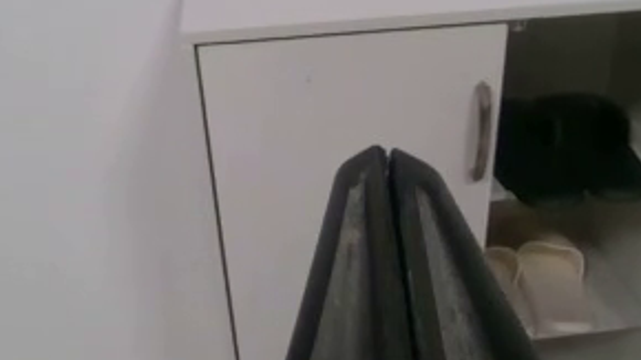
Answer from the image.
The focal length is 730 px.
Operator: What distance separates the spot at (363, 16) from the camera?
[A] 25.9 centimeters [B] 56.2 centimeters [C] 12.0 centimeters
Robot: [B] 56.2 centimeters
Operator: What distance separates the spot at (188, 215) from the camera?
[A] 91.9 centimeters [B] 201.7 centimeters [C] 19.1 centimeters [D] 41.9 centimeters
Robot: [A] 91.9 centimeters
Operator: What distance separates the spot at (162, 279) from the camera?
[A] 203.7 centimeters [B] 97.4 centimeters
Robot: [B] 97.4 centimeters
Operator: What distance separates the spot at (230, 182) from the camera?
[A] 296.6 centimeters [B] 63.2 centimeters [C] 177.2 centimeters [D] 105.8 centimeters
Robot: [B] 63.2 centimeters
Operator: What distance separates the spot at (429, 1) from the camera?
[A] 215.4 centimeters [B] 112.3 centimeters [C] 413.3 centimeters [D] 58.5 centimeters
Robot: [D] 58.5 centimeters
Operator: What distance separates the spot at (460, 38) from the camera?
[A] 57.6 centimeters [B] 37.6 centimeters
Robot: [A] 57.6 centimeters
